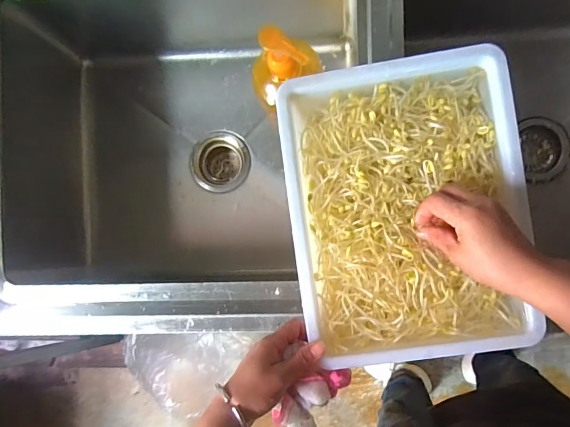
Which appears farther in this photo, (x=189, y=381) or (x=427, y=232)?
(x=189, y=381)

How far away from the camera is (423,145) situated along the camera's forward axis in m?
0.434

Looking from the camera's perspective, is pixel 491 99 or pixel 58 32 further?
pixel 58 32

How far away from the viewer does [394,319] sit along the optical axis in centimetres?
41.7

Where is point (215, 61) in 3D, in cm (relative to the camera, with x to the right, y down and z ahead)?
(-12.1, -26.9, 77.1)

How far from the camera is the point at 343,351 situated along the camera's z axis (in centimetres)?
41.7

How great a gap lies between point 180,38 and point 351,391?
41.06 inches

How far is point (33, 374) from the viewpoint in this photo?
131.7 cm

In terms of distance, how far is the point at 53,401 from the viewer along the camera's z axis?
133.0 centimetres

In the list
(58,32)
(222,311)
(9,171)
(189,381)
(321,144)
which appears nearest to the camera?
(321,144)

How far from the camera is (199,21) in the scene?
28.45 inches

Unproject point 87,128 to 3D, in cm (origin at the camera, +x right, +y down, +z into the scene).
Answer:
(-34.6, -14.7, 76.8)

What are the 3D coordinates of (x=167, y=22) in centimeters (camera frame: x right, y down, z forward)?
(-19.2, -31.6, 73.1)

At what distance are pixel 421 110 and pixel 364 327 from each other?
9.70 inches

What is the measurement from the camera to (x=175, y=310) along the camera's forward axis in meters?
0.544

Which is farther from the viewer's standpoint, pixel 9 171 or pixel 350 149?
pixel 9 171

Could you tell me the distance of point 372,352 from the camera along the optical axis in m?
0.406

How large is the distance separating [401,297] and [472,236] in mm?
104

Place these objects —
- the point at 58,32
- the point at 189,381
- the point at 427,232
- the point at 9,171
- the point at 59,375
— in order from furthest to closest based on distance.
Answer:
the point at 59,375
the point at 189,381
the point at 58,32
the point at 9,171
the point at 427,232

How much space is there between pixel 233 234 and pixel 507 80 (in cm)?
49.3

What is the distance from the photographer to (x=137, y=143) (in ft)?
2.666

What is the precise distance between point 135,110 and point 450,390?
109.8 cm

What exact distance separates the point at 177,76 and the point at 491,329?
673mm
